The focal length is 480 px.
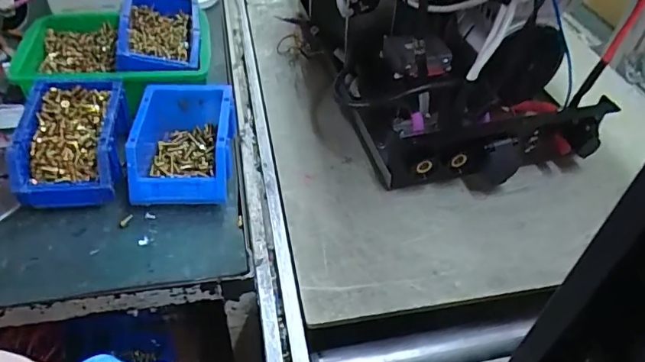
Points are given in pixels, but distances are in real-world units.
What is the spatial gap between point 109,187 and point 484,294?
42.7 cm

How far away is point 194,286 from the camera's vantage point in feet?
1.622

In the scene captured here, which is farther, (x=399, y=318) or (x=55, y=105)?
(x=55, y=105)

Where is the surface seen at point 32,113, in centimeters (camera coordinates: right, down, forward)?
(-34.2, -8.0, 56.6)

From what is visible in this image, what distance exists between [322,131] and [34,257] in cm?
39.0

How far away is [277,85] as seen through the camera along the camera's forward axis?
0.782 meters

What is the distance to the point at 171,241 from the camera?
539 mm

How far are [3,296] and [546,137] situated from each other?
647 millimetres

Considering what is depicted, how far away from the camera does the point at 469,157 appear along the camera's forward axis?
0.598 metres

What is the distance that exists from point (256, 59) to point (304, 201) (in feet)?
1.168

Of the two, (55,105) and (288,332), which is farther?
(55,105)

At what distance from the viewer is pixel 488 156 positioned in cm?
57.4

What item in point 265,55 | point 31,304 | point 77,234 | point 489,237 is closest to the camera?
point 31,304

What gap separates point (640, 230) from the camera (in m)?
0.222

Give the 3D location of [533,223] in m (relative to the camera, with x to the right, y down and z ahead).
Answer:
(0.261, 0.052, 0.593)

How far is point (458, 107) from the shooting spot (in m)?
0.579

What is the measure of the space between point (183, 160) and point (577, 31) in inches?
30.75

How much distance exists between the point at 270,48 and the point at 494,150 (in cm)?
45.7

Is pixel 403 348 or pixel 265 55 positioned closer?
pixel 403 348

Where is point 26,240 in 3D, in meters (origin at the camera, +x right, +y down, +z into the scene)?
(-0.318, 0.064, 0.517)

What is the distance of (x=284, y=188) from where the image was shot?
2.048ft

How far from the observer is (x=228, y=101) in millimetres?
598

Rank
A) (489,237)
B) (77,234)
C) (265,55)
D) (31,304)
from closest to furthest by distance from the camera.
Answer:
(31,304) → (77,234) → (489,237) → (265,55)
